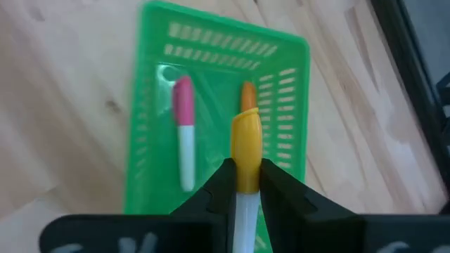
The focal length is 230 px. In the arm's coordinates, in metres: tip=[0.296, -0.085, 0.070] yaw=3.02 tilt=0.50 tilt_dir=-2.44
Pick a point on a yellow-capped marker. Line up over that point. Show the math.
Yellow-capped marker: at (246, 151)
Spot straight below the gripper: (203, 150)
Error right in the image ≈ -0.006 m (as if seen from straight overhead; perspective puts the point's pixel right of the landing spot)
Error up in the image ≈ 0.008 m
Image right, in the arm's axes = (cos(yaw), sin(yaw)) = (cos(3.02), sin(3.02)) = (-0.993, 0.121)
Image up, in the arm's axes = (-sin(yaw), cos(yaw)) = (-0.121, -0.993)
Move = error right * image right + error up * image up = -0.006 * (-0.993, 0.121) + 0.008 * (-0.121, -0.993) = (0.005, -0.009) m
New position = tip + move = (0.296, -0.085) + (0.005, -0.009) = (0.301, -0.094) m
Distance to move = sqrt(0.005^2 + (-0.009)^2) = 0.010 m
Lined up to begin with (within 0.02 m)? 0.010 < 0.02, so yes
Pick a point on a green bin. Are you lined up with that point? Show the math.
Green bin: at (218, 105)
Spot straight below the gripper: (203, 150)
Error right in the image ≈ 0.013 m
Error up in the image ≈ 0.037 m
Image right, in the arm's axes = (cos(yaw), sin(yaw)) = (cos(3.02), sin(3.02)) = (-0.993, 0.121)
Image up, in the arm's axes = (-sin(yaw), cos(yaw)) = (-0.121, -0.993)
Move = error right * image right + error up * image up = 0.013 * (-0.993, 0.121) + 0.037 * (-0.121, -0.993) = (-0.017, -0.035) m
New position = tip + move = (0.296, -0.085) + (-0.017, -0.035) = (0.279, -0.120) m
Distance to move = sqrt((-0.017)^2 + (-0.035)^2) = 0.039 m
Lined up (within 0.02 m)? 0.039 >= 0.02, so no
